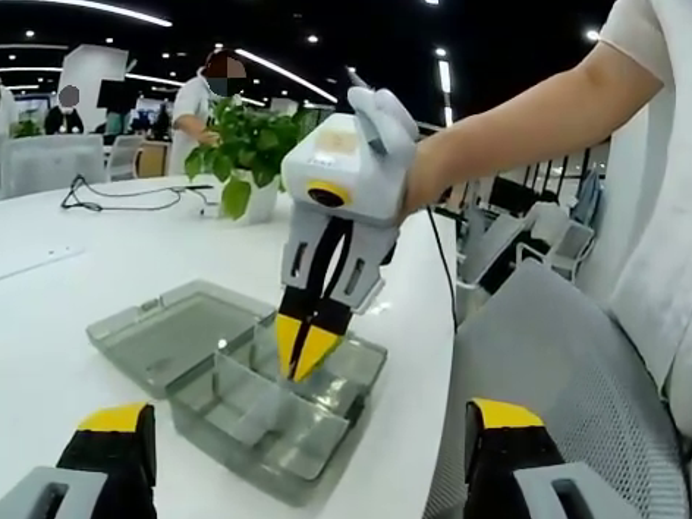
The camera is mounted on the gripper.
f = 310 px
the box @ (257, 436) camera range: 0.2 m
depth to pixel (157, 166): 3.7 m
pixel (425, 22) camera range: 3.0 m
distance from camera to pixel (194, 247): 0.5 m
